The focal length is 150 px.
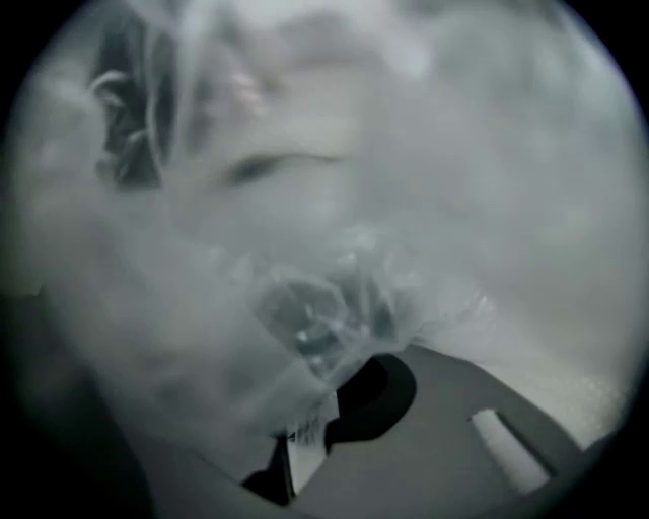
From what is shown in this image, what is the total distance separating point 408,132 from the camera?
0.230 m

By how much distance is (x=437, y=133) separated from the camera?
223mm
